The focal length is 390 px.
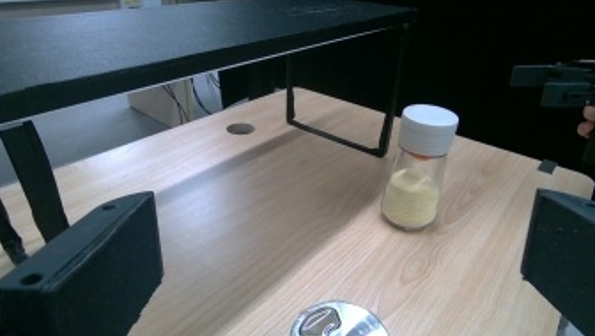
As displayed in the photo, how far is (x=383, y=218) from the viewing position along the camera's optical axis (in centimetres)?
56.6

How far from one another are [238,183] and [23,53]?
377 mm

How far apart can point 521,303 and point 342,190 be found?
297mm

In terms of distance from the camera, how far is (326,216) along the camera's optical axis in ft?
1.851

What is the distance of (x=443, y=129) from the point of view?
0.476 m

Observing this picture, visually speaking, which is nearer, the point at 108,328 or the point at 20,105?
the point at 108,328

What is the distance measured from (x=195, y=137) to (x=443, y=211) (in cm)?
49.6

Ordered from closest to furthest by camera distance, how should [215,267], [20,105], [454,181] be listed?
[20,105] → [215,267] → [454,181]

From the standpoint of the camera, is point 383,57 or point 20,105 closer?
point 20,105

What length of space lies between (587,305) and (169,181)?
0.619 meters

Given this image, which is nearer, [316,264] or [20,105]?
[20,105]

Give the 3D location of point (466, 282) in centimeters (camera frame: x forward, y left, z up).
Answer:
(45.5, -20.3, -13.7)

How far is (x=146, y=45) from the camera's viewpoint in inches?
13.56

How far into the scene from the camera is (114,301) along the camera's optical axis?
74 millimetres

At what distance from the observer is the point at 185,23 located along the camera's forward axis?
44.4 centimetres

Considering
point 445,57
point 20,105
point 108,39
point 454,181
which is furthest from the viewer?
point 445,57

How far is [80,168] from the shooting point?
66.2cm

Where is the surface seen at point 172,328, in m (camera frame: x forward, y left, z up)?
(0.384, 0.127, -0.163)

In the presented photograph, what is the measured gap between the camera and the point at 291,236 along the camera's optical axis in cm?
52.3

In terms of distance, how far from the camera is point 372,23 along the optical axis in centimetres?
53.8

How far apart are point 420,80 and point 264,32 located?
99.2 centimetres

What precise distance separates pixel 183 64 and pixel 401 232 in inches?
14.47

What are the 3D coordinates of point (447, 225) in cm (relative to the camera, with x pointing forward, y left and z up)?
(55.4, -21.7, -8.4)
